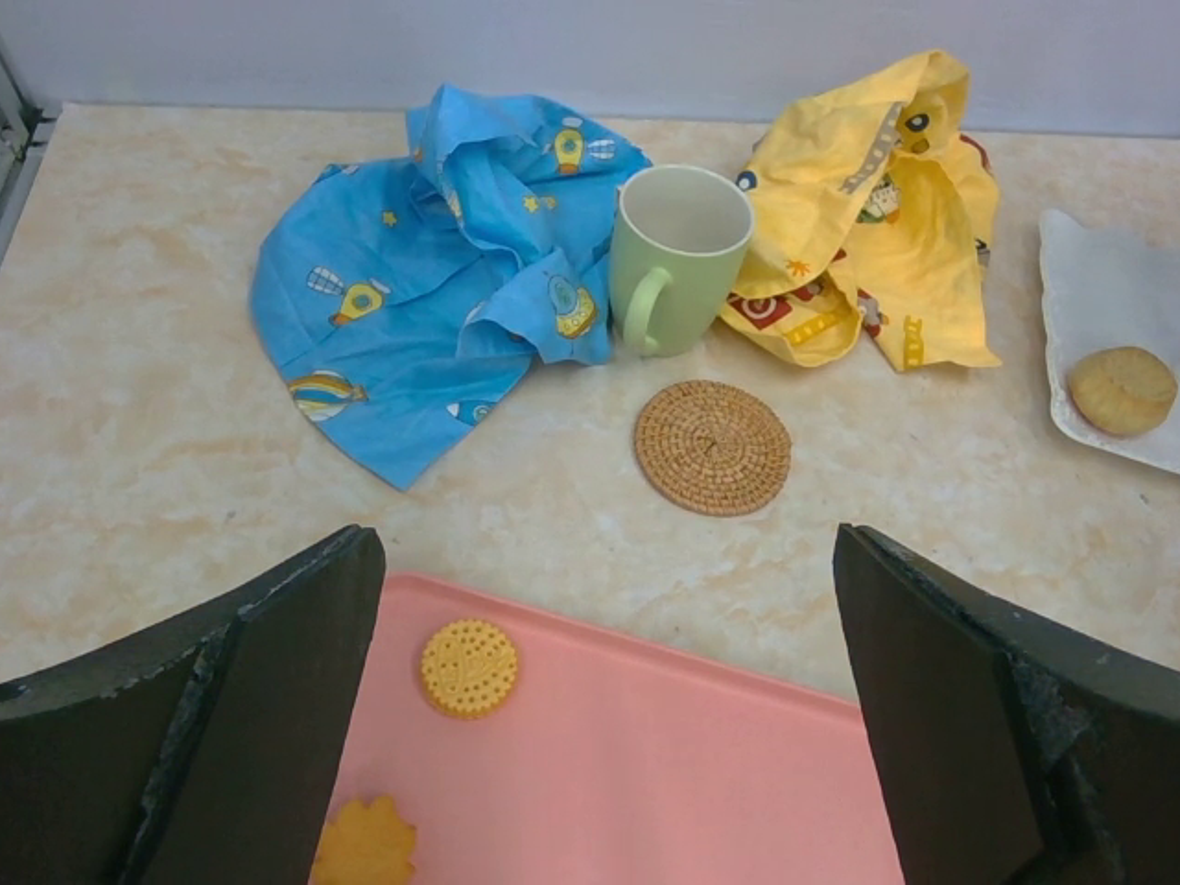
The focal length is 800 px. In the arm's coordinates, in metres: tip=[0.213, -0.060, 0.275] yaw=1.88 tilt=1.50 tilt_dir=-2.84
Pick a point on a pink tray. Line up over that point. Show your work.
Pink tray: pixel (659, 769)
Spot straight below the gripper: (533, 826)
Error right in the picture ≈ 0.059 m
Error up in the picture ≈ 0.026 m
Picture right, in the arm's axes = (cos(yaw), sin(yaw)) = (cos(1.88), sin(1.88)) = (-0.304, 0.953)
Picture up, in the arm's axes = (-sin(yaw), cos(yaw)) = (-0.953, -0.304)
Move = error right · picture right + error up · picture up = 0.059 · (-0.304, 0.953) + 0.026 · (-0.953, -0.304) = (-0.043, 0.048) m
New position = tip + move = (0.213, -0.060) + (-0.043, 0.048) = (0.170, -0.012) m
Distance to move = √((-0.043)² + 0.048²) = 0.064 m
Lined up before the move (within 0.02 m)? 0.064 ≥ 0.02, so no
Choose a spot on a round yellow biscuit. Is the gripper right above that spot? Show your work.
Round yellow biscuit: pixel (469, 664)
Spot straight below the gripper: (533, 826)
Error right in the picture ≈ -0.035 m
Error up in the picture ≈ 0.070 m
Picture right, in the arm's axes = (cos(yaw), sin(yaw)) = (cos(1.88), sin(1.88)) = (-0.304, 0.953)
Picture up, in the arm's axes = (-sin(yaw), cos(yaw)) = (-0.953, -0.304)
Move = error right · picture right + error up · picture up = -0.035 · (-0.304, 0.953) + 0.070 · (-0.953, -0.304) = (-0.056, -0.055) m
New position = tip + move = (0.213, -0.060) + (-0.056, -0.055) = (0.157, -0.115) m
Distance to move = √((-0.056)² + (-0.055)²) = 0.078 m
Lined up (within 0.02 m)? 0.078 ≥ 0.02, so no
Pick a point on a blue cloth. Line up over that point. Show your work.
Blue cloth: pixel (432, 275)
Spot straight below the gripper: (533, 826)
Error right in the picture ≈ -0.085 m
Error up in the picture ≈ 0.328 m
Picture right, in the arm's axes = (cos(yaw), sin(yaw)) = (cos(1.88), sin(1.88)) = (-0.304, 0.953)
Picture up, in the arm's axes = (-sin(yaw), cos(yaw)) = (-0.953, -0.304)
Move = error right · picture right + error up · picture up = -0.085 · (-0.304, 0.953) + 0.328 · (-0.953, -0.304) = (-0.287, -0.181) m
New position = tip + move = (0.213, -0.060) + (-0.287, -0.181) = (-0.074, -0.241) m
Distance to move = √((-0.287)² + (-0.181)²) = 0.339 m
Lined up before the move (within 0.02 m)? 0.339 ≥ 0.02, so no
